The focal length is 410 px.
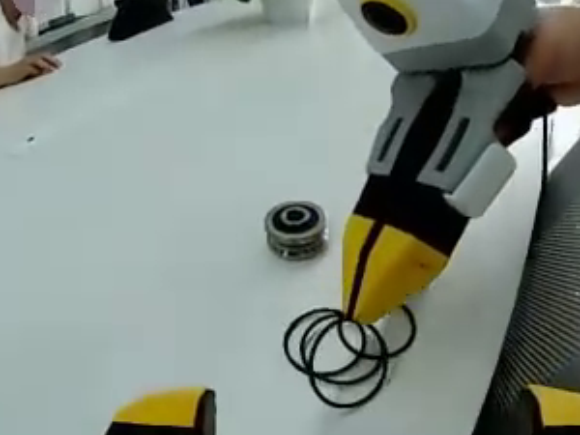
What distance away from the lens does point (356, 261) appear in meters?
0.185

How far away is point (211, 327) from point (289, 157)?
19.1 cm

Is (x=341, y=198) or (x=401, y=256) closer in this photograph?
(x=401, y=256)

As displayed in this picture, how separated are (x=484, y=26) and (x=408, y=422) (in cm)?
18.0

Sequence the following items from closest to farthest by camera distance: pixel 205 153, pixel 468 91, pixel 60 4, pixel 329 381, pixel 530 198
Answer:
1. pixel 468 91
2. pixel 329 381
3. pixel 530 198
4. pixel 205 153
5. pixel 60 4

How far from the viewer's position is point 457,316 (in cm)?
21.7

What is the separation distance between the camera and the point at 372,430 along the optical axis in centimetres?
17.2

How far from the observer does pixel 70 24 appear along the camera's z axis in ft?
6.083

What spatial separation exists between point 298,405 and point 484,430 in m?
0.095

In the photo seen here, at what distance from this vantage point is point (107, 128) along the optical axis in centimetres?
47.6

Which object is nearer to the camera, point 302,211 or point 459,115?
point 459,115

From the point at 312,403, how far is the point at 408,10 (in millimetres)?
185

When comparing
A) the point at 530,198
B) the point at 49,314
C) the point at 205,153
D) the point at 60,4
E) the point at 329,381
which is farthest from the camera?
the point at 60,4

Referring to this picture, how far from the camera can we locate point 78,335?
0.231 meters

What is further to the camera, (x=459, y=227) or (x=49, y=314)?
(x=49, y=314)

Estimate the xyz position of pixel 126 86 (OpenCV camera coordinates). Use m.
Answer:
(-0.278, -0.208, 0.611)

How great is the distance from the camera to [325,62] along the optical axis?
0.601 meters

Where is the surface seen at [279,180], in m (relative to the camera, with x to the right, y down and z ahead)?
(-0.009, -0.031, 0.346)

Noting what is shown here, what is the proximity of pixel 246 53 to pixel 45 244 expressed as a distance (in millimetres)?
504

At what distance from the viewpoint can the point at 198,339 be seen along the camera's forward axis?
0.738 feet

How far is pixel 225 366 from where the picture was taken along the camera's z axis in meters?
0.210

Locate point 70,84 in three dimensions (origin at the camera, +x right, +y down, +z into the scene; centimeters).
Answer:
(-44.0, -24.6, 68.3)

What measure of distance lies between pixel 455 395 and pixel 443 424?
0.059 ft
